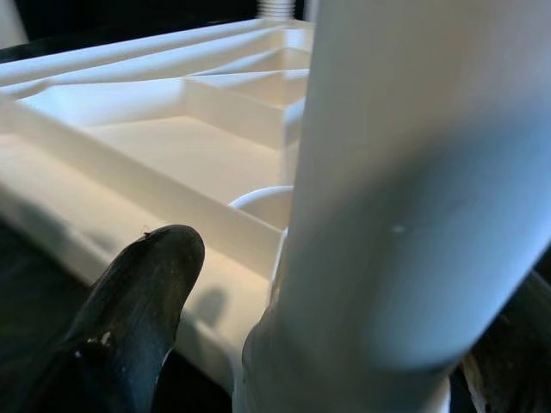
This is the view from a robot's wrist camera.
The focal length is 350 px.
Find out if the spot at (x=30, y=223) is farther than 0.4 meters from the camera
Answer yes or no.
no

